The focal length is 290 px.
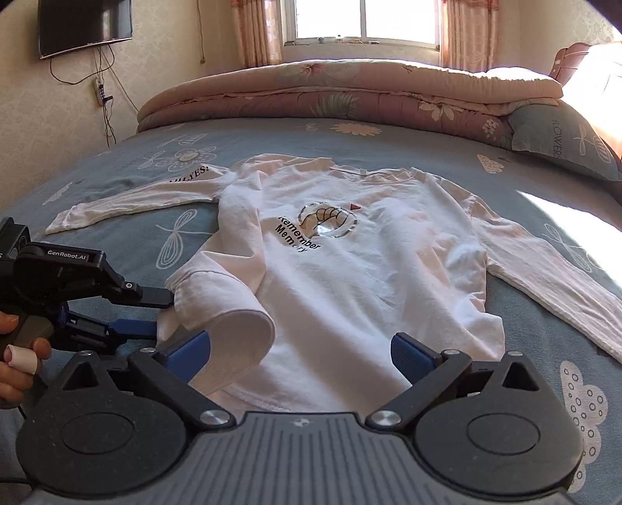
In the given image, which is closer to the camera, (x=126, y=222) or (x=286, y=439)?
(x=286, y=439)

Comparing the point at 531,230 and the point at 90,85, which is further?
the point at 90,85

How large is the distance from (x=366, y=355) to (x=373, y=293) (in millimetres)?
67

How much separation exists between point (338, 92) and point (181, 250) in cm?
81.9

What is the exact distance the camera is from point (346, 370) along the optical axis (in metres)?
0.199

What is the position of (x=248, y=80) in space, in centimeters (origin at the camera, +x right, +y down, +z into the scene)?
(-20.1, -72.5, 94.8)

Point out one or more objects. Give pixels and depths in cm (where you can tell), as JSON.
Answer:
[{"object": "shirt", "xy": [373, 280], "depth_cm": 27.1}, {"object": "window", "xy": [365, 19]}, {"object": "quilt", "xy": [350, 93], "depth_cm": 84.0}]

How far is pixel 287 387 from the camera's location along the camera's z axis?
0.195 meters

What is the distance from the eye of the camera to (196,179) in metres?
0.493

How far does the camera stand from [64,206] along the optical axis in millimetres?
513

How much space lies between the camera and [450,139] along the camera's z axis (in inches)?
27.03

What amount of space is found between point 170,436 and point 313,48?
9.049 ft

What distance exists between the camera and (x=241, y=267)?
260 mm

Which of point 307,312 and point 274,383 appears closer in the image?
point 274,383

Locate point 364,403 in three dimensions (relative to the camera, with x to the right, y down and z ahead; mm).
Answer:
(44, 92, 179)

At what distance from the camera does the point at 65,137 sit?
1.170 metres

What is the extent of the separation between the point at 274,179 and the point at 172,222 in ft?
0.611

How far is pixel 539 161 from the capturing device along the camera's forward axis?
0.590m
